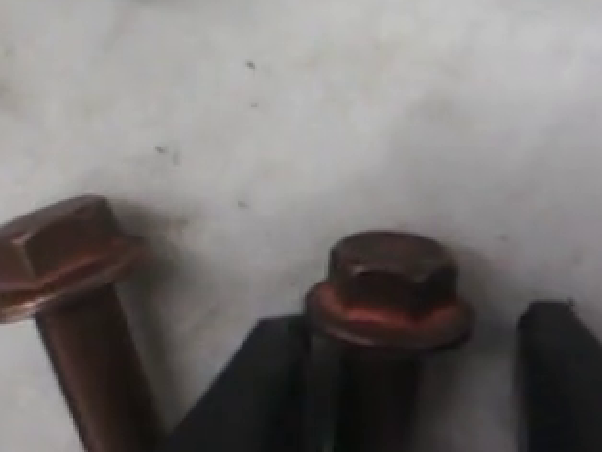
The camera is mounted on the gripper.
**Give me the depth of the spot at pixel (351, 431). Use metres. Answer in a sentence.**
The distance from the camera to the spot at pixel (351, 431) comes out to 0.114 metres.

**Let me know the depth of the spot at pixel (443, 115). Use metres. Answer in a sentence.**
The estimated depth of the spot at pixel (443, 115) from the camera is 0.114 metres.

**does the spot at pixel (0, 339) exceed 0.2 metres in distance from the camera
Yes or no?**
no

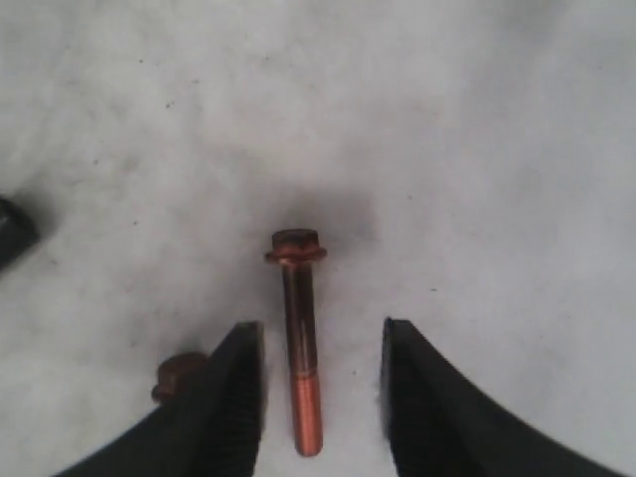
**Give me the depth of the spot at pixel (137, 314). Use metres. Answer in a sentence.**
The distance from the camera to the spot at pixel (137, 314) comes out to 0.159 metres.

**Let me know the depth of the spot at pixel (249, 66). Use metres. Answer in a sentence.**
The estimated depth of the spot at pixel (249, 66) from the camera is 0.169 metres.

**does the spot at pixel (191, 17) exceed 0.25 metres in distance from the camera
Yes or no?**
no

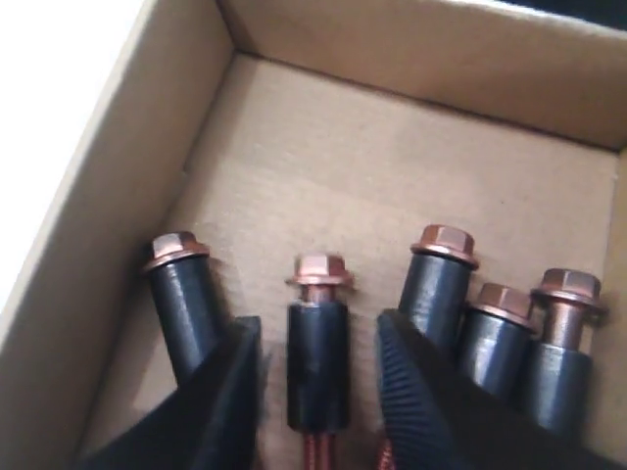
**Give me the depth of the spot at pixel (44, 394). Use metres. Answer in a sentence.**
The distance from the camera to the spot at pixel (44, 394) comes out to 0.116 metres.

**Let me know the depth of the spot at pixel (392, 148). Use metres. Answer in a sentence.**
The estimated depth of the spot at pixel (392, 148) from the camera is 0.160 metres.

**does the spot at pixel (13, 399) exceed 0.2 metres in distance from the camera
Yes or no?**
no

